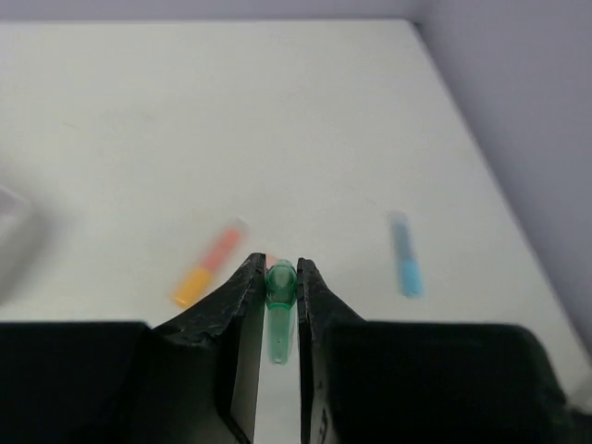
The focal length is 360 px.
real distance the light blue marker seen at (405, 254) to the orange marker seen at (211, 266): 10.5 inches
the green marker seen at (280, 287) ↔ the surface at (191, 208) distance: 12.1 inches
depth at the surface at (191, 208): 16.5 inches
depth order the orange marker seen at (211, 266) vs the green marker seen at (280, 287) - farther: the orange marker
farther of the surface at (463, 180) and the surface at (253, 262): the surface at (463, 180)
